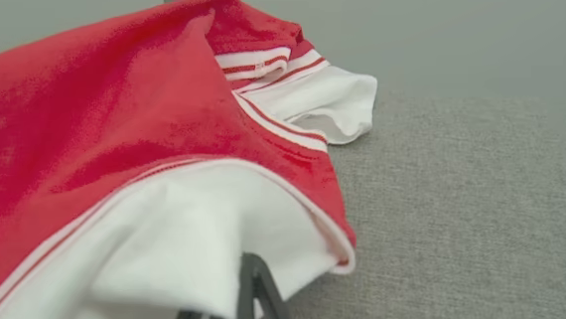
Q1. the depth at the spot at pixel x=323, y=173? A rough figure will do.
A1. 21 centimeters or so.

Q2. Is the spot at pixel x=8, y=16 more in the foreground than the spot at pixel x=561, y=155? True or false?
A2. false

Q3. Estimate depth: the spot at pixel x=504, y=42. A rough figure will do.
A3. It's 58 centimeters away.

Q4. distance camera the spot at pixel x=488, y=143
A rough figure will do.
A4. Roughly 26 centimeters.

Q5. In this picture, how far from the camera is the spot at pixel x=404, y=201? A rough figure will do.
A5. Its depth is about 21 centimeters.

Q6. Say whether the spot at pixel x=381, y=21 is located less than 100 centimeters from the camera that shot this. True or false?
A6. true

